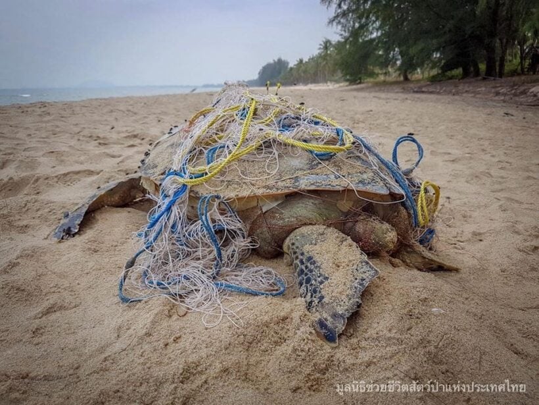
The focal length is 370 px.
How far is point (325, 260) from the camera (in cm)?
84.5
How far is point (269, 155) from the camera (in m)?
1.013
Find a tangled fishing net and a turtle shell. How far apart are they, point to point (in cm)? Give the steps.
Tangled fishing net: at (215, 226), depth ≈ 96.5 cm
Turtle shell: at (284, 178), depth ≈ 94.8 cm
Offset in the image plane ≈ 21.9 cm
Depth offset = 96.5 − 94.8 = 1.7 cm
Total distance = √(offset in the image plane² + depth offset²) = √(21.9² + 1.7²) = 22.0 cm
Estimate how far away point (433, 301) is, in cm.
83.3
